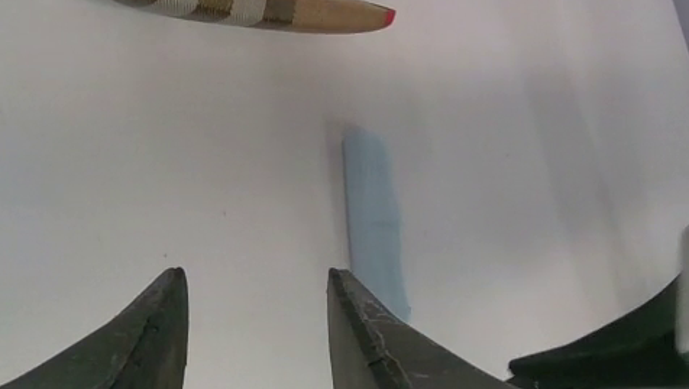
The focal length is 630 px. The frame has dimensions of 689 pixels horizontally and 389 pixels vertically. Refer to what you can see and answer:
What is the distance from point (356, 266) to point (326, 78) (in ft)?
0.351

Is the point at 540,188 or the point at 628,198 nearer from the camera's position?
the point at 540,188

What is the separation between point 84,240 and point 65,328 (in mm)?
36

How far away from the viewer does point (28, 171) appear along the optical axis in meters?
0.236

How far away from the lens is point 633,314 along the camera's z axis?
0.843 ft

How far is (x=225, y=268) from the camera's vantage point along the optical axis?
286 mm

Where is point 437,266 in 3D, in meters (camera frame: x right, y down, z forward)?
(0.054, 0.043, 0.382)

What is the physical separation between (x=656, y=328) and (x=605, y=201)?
308mm

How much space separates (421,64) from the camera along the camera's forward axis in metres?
0.415

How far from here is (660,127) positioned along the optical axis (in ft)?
2.064

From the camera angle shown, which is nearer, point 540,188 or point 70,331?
point 70,331

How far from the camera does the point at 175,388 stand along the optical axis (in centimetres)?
11.7

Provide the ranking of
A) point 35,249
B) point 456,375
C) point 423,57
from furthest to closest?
point 423,57 → point 35,249 → point 456,375

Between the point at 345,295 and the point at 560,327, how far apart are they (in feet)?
1.209

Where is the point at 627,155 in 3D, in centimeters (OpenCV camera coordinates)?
(24.1, -3.3, 57.2)

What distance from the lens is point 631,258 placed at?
53.8cm

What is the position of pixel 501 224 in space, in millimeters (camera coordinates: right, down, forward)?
(103, 21, 433)

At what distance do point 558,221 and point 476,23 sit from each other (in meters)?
0.155

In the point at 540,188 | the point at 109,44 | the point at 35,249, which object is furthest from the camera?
the point at 540,188

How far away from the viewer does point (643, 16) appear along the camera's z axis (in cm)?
66.3

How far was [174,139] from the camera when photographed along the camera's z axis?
0.283 m

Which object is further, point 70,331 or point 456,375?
point 70,331

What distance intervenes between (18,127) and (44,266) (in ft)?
0.187
